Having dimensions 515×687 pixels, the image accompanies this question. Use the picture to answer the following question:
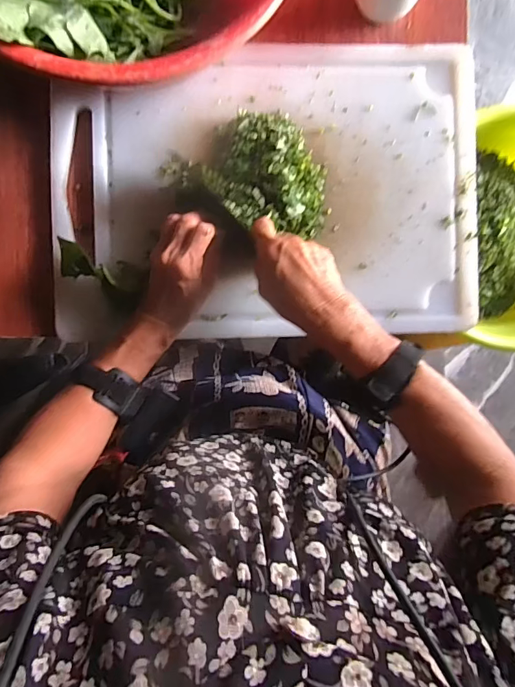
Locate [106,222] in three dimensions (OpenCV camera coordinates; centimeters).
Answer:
(-16.9, -13.8, 49.4)

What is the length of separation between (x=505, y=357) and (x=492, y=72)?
2.324 feet

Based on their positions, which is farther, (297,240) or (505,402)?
(505,402)

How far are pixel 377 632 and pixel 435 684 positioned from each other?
0.03m

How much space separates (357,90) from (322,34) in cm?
8.4

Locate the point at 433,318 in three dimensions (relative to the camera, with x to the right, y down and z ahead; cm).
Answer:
(21.2, -3.2, 51.8)

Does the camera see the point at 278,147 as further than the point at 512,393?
No

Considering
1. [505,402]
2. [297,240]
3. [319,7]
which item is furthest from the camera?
[505,402]

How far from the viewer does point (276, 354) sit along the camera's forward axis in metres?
0.61

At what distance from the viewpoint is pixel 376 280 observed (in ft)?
1.69

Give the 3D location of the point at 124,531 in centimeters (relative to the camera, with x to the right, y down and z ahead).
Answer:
(-8.8, 12.5, 30.5)

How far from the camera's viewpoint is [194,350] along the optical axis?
572 mm

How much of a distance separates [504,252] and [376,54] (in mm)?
365

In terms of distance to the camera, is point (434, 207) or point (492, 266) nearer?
point (434, 207)

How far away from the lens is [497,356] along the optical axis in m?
1.09

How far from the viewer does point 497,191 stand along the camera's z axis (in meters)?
0.67

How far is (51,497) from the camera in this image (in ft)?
1.26

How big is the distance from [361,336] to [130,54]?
0.35 m

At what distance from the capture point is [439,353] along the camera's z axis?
41.93 inches

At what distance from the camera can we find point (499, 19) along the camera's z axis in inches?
39.91

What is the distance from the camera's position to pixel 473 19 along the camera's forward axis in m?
1.01

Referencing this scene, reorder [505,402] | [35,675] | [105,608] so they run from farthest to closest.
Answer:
[505,402], [105,608], [35,675]

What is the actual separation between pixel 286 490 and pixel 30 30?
43.9 cm
